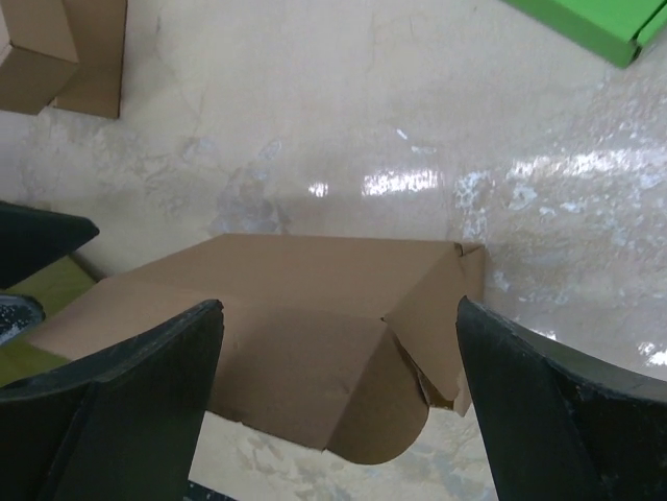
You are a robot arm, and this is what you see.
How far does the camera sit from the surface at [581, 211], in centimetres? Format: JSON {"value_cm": 22.8}
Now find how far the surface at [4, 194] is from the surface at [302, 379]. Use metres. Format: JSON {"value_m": 0.693}
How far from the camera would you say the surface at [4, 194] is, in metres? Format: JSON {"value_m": 0.606}
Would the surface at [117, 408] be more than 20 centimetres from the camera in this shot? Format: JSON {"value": false}
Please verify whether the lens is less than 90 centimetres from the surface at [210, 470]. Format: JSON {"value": true}
